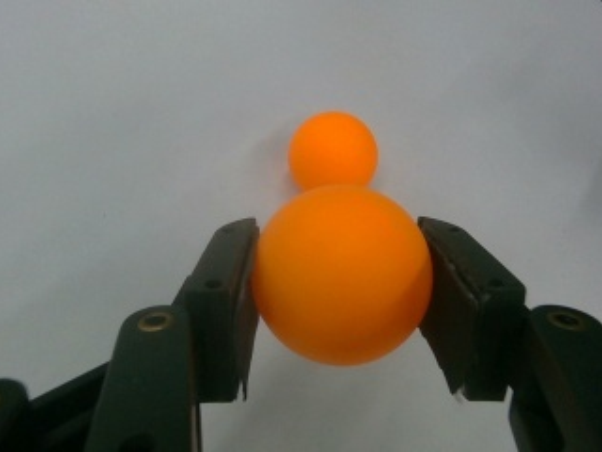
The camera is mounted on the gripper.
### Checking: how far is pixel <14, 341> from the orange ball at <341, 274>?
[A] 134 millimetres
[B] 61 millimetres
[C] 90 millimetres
A

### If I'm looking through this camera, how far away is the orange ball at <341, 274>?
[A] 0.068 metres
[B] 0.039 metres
A

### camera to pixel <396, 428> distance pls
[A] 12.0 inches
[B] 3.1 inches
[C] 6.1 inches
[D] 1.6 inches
C

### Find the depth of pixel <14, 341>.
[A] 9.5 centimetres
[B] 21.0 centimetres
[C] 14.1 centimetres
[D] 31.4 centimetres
C

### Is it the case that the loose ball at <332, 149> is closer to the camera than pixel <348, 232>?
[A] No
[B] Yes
A

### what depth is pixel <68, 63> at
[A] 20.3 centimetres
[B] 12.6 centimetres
A

